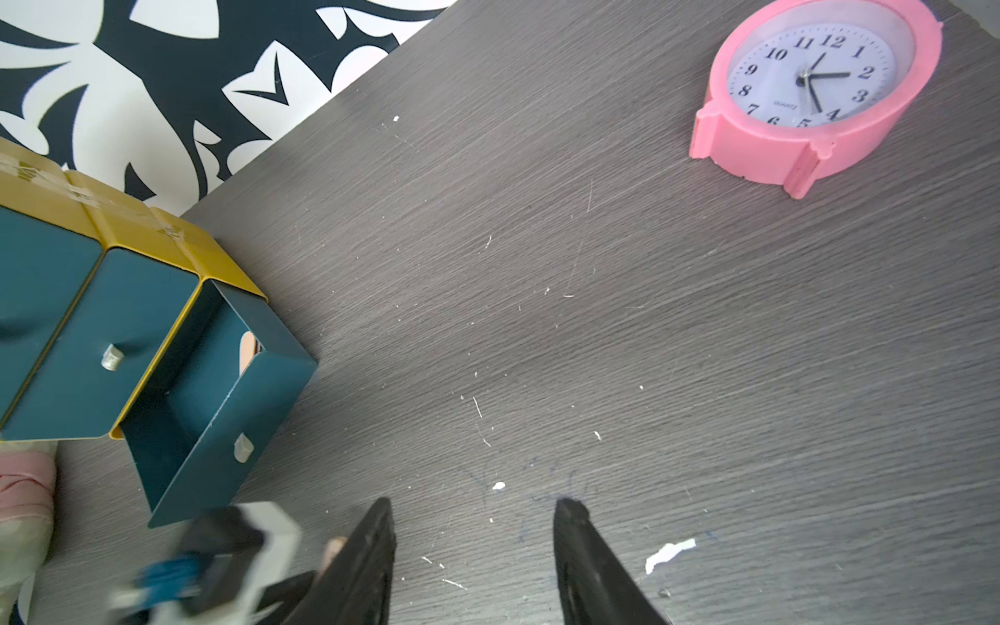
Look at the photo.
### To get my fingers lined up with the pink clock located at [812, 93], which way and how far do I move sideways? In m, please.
0.190 m to the right.

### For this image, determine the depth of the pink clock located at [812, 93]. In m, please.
Approximately 0.204 m.

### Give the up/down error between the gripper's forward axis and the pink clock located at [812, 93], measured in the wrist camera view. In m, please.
0.105 m up.

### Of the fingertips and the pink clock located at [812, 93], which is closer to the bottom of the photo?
The fingertips.

